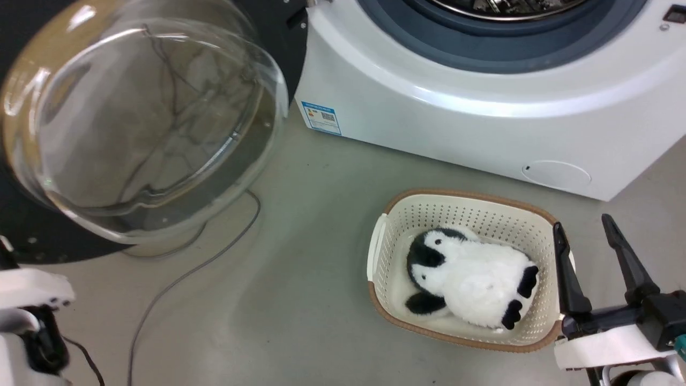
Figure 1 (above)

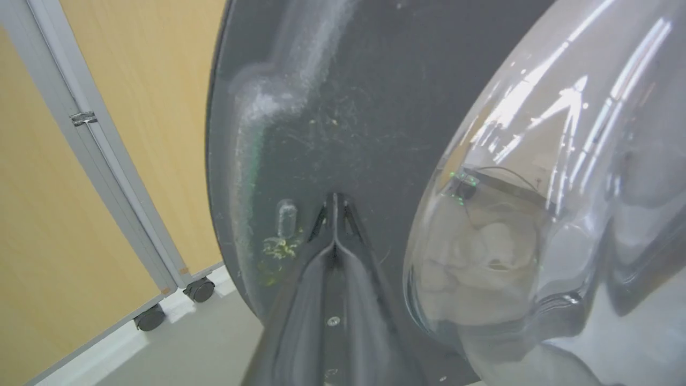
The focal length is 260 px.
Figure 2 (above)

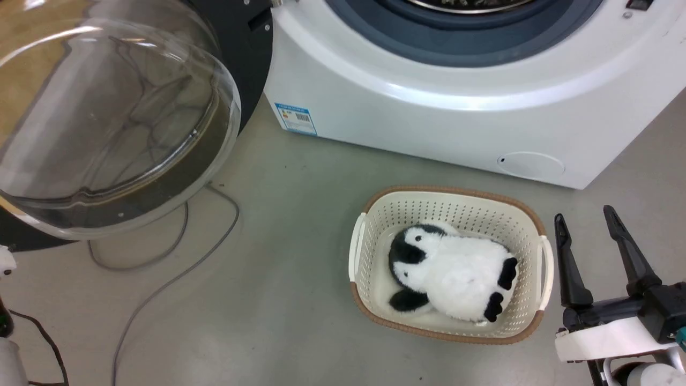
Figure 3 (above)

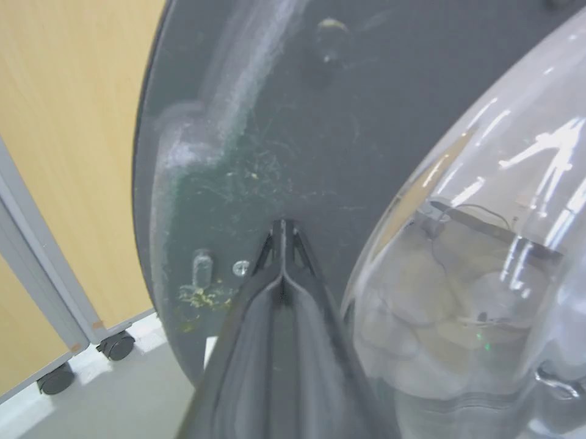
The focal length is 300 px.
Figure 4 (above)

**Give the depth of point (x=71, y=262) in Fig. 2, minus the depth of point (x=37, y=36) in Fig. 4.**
11.9 cm

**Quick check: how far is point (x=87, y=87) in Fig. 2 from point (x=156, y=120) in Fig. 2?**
7.9 cm

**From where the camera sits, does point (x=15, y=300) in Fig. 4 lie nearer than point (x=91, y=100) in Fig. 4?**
No

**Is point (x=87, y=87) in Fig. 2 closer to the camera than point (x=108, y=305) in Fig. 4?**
Yes

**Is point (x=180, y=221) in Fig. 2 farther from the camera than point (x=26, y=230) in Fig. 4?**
Yes

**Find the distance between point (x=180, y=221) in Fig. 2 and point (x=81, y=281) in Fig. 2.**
16.3 cm

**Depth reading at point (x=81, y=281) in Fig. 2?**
38.7 cm

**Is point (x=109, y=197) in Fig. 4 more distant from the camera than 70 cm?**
No

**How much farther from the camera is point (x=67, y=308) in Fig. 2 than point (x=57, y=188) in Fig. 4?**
7.4 cm

